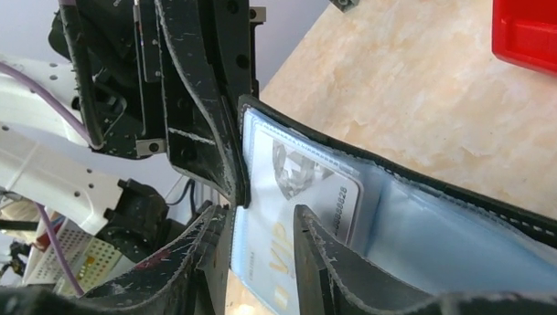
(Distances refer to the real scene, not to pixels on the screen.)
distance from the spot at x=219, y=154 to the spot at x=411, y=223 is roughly 106 millimeters
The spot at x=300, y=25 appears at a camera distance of 719 millimeters.
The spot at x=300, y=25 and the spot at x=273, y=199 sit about 609 millimeters from each other.
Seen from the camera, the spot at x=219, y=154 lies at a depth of 203 millimeters.
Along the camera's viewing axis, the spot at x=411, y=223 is 131 millimeters out.
